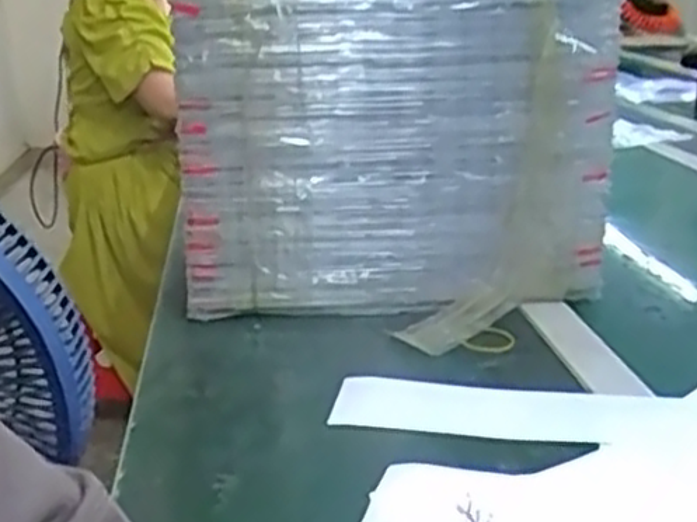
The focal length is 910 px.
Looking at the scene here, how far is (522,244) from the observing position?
717 millimetres

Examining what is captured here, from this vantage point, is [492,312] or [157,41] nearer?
[492,312]

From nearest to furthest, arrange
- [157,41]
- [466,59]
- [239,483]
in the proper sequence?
[239,483]
[466,59]
[157,41]

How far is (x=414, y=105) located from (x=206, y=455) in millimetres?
314

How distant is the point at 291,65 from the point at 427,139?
0.398 ft

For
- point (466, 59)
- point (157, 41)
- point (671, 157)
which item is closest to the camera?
point (466, 59)

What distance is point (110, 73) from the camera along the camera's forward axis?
164.2 centimetres

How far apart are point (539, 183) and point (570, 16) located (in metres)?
0.13

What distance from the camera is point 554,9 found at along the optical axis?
0.67 m

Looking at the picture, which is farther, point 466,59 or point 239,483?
point 466,59

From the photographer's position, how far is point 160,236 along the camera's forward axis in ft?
5.60

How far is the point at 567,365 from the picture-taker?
0.64 metres

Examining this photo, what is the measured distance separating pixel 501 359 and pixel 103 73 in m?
1.22

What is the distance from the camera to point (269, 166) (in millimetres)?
685

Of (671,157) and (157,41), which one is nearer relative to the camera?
(671,157)

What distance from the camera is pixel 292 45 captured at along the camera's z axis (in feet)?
2.13

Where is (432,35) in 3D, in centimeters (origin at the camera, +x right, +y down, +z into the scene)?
(6.3, -16.9, 67.8)

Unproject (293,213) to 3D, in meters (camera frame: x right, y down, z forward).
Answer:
(-0.042, -0.036, 0.696)

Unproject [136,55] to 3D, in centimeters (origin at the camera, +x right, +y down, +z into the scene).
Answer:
(-38.4, -37.2, 163.3)

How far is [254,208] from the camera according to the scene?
27.29 inches

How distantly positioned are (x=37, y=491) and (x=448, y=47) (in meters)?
0.47

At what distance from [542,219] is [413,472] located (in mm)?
273

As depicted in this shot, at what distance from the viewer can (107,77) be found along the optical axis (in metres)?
1.65
